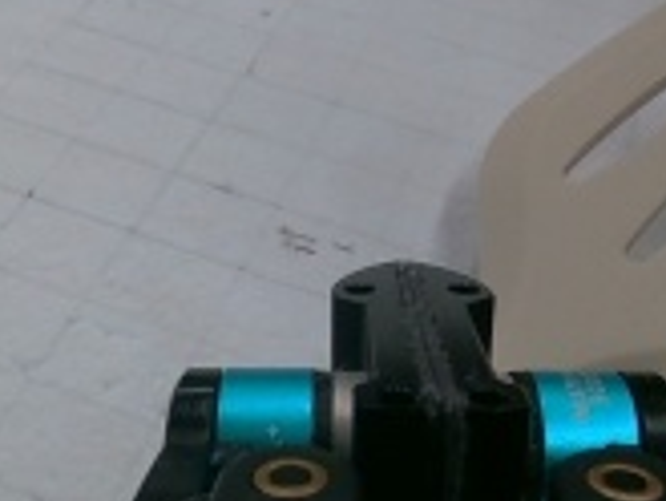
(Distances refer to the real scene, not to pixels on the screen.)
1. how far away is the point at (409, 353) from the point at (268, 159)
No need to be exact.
Roughly 12 centimeters.
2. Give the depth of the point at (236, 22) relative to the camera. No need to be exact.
Roughly 23 centimeters.
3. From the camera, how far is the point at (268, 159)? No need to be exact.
Roughly 20 centimeters.
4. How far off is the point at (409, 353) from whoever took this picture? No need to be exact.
Roughly 8 centimeters.
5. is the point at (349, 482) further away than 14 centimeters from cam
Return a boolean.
False
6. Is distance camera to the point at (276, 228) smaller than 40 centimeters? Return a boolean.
True
